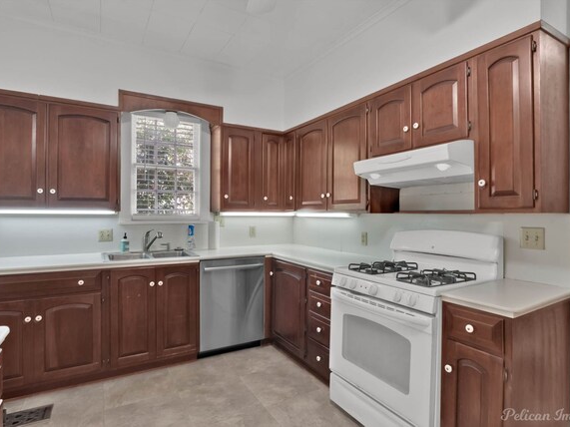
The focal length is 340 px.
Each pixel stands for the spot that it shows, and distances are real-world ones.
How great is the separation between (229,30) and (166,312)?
2.46 meters

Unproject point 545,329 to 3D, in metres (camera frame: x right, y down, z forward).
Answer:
(1.26, 0.56, 1.61)

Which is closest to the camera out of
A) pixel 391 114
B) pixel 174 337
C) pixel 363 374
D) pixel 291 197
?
pixel 363 374

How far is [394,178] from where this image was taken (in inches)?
91.7

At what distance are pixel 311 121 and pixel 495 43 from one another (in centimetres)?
176

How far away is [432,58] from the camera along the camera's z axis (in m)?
2.18

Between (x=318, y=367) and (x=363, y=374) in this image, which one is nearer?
(x=363, y=374)

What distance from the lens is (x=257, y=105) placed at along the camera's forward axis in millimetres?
3797

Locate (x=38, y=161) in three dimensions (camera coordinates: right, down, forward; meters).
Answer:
(-1.95, -0.42, 2.73)

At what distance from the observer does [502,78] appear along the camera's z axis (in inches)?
69.9

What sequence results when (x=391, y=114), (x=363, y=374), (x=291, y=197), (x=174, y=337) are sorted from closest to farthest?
(x=363, y=374)
(x=391, y=114)
(x=174, y=337)
(x=291, y=197)

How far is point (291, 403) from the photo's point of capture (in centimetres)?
236

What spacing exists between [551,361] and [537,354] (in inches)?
7.7

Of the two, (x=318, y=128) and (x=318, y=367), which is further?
(x=318, y=128)

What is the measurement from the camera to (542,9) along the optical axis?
166cm

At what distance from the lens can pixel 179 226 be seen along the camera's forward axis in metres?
3.52

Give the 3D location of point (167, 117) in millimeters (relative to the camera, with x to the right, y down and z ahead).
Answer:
(-1139, -933, 3304)

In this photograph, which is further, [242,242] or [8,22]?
[242,242]

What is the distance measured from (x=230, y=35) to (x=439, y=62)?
70.8 inches

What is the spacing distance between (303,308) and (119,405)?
1471 mm

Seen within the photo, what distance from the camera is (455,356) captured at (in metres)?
1.60

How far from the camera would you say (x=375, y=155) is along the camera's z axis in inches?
99.5

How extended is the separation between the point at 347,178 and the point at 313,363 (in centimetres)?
153
